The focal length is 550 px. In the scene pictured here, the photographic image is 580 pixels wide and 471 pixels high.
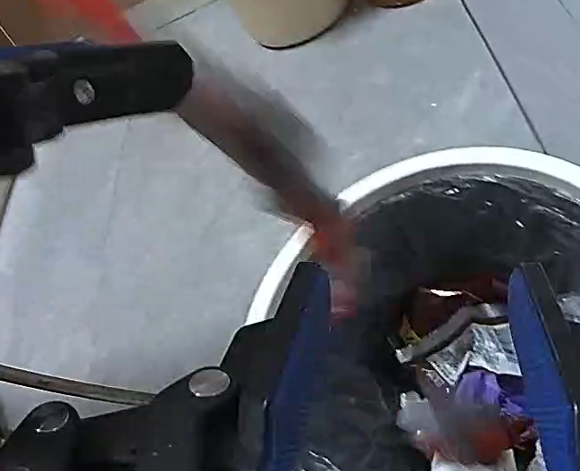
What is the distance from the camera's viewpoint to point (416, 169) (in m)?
0.34

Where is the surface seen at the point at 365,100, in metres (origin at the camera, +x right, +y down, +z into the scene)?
(0.112, -0.201, 0.801)

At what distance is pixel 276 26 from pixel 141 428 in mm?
936

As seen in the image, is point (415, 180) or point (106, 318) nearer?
point (415, 180)

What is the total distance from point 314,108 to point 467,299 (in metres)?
0.52

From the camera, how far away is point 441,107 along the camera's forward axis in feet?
2.38

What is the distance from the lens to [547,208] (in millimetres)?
313

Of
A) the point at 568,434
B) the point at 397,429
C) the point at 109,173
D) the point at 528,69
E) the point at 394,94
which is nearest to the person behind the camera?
the point at 568,434

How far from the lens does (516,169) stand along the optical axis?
308mm

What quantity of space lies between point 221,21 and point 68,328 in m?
0.70

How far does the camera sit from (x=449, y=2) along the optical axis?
83.9 cm

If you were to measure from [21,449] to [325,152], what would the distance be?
2.402ft

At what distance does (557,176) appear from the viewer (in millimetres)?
288

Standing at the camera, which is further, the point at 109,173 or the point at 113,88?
the point at 109,173

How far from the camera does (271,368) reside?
8.5cm

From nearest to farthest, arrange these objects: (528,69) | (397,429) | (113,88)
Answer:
(113,88) < (397,429) < (528,69)

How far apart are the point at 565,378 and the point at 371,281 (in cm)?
31.8

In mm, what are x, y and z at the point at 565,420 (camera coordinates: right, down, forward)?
(37, 28, 68)

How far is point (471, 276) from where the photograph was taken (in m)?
0.40

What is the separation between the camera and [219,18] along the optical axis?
3.716 ft

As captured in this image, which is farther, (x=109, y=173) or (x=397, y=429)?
(x=109, y=173)

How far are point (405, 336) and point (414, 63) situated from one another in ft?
1.73

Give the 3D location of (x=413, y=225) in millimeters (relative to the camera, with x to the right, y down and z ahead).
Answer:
(84, -6, 369)
